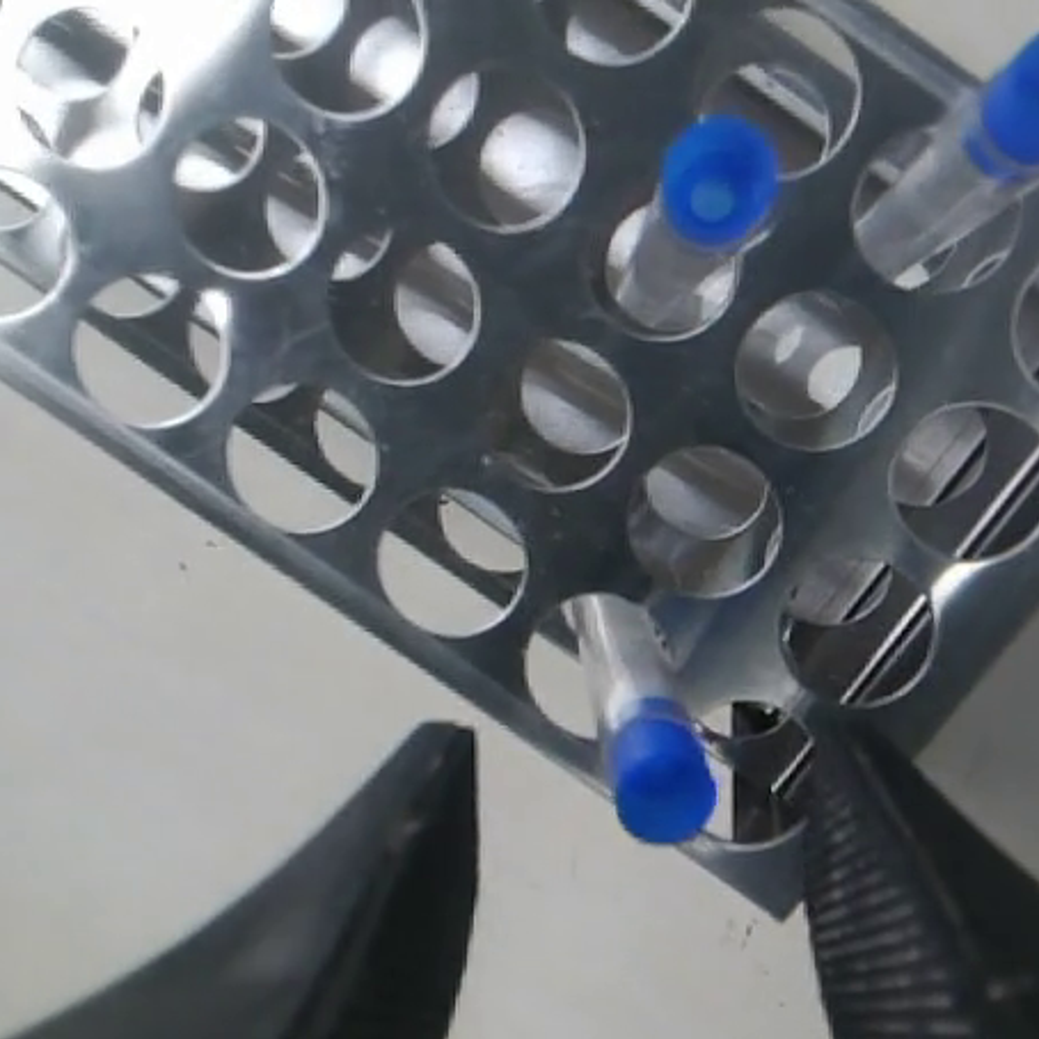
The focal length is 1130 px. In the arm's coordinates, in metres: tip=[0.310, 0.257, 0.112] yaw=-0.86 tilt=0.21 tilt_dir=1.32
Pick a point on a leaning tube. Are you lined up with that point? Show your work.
Leaning tube: pixel (637, 689)
Where the gripper would land: (650, 785)
Error right in the picture ≈ -0.003 m
Error up in the picture ≈ 0.005 m
Picture right, in the arm's axes = (cos(yaw), sin(yaw)) = (cos(-0.86), sin(-0.86)) = (0.652, -0.758)
Picture up, in the arm's axes = (-sin(yaw), cos(yaw)) = (0.758, 0.652)
Move = error right × picture right + error up × picture up = -0.003 × (0.652, -0.758) + 0.005 × (0.758, 0.652) = (0.002, 0.006) m
New position = tip + move = (0.310, 0.257) + (0.002, 0.006) = (0.312, 0.263) m
Length of the move = √(0.002² + 0.006²) = 0.006 m
Lined up (within 0.02 m)? 0.006 < 0.02, so yes
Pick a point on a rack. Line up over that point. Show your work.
Rack: pixel (200, 438)
Where the gripper would land: (650, 785)
Error right in the picture ≈ -0.068 m
Error up in the picture ≈ 0.031 m
Picture right, in the arm's axes = (cos(yaw), sin(yaw)) = (cos(-0.86), sin(-0.86)) = (0.652, -0.758)
Picture up, in the arm's axes = (-sin(yaw), cos(yaw)) = (0.758, 0.652)
Move = error right × picture right + error up × picture up = -0.068 × (0.652, -0.758) + 0.031 × (0.758, 0.652) = (-0.021, 0.072) m
New position = tip + move = (0.310, 0.257) + (-0.021, 0.072) = (0.289, 0.329) m
Length of the move = √((-0.021)² + 0.072²) = 0.075 m
Lined up already (within 0.02 m)? 0.075 ≥ 0.02, so no
